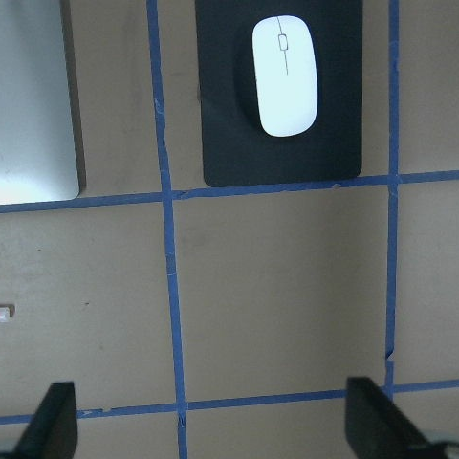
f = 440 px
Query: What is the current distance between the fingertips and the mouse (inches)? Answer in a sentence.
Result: The gap is 14.2 in.
